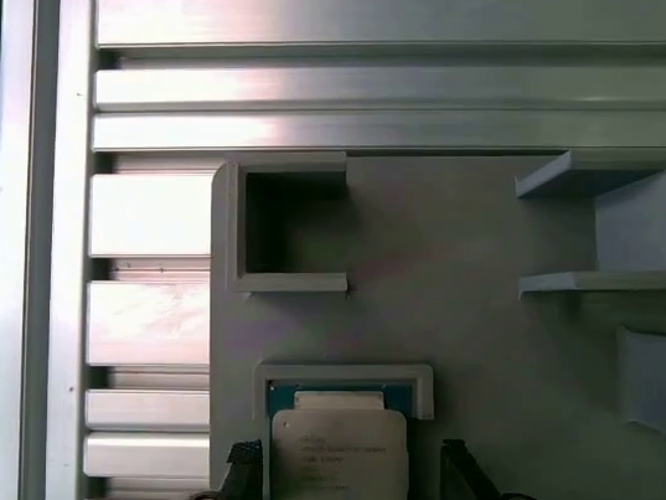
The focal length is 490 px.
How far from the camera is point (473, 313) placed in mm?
171

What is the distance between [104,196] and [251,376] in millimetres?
87

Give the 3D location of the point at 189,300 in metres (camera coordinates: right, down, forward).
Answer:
(-0.053, 0.019, 0.179)

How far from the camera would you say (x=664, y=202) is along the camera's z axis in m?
0.139

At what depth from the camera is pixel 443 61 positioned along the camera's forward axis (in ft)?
0.615

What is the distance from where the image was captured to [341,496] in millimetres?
151

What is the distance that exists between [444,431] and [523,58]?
0.456 feet

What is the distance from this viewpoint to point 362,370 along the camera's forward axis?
0.517ft

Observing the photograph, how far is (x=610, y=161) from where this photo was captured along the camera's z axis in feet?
0.450

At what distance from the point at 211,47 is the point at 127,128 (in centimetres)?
4.4

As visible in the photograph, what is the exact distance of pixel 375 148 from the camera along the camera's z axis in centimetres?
18.3

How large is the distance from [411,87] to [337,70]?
0.028 m

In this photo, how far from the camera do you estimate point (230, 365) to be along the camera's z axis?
16.9 cm

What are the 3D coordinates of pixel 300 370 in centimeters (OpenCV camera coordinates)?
(-1.0, 3.9, 15.8)

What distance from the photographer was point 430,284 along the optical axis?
0.564 ft

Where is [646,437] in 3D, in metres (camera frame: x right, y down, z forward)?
(0.108, 0.064, 0.167)

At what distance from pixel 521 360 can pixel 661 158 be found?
0.248 ft

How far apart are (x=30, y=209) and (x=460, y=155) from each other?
0.532ft
